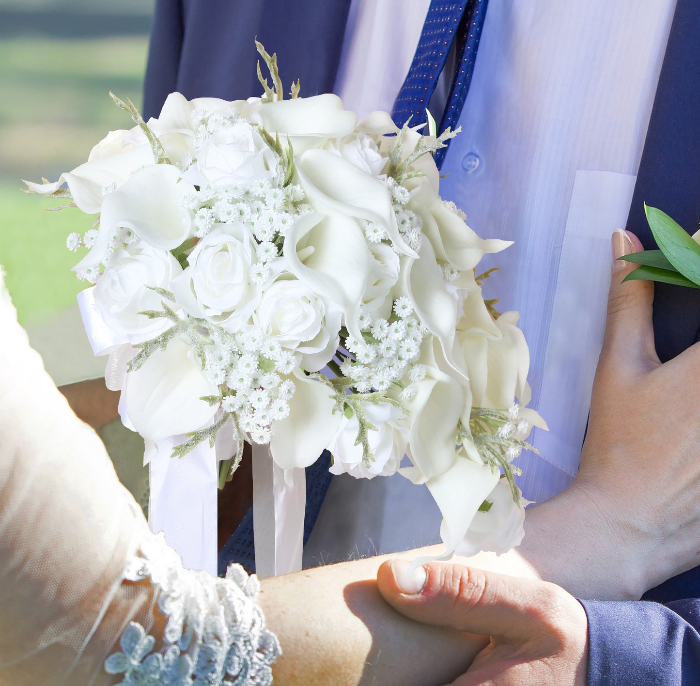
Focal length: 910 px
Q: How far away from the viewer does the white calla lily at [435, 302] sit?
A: approx. 451 mm
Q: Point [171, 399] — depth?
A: approx. 454 mm
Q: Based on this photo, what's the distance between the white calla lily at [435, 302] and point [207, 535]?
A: approx. 194 mm
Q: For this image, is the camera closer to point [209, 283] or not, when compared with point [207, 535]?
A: yep
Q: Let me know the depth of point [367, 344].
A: approx. 441 mm
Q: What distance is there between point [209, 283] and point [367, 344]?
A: approx. 82 mm
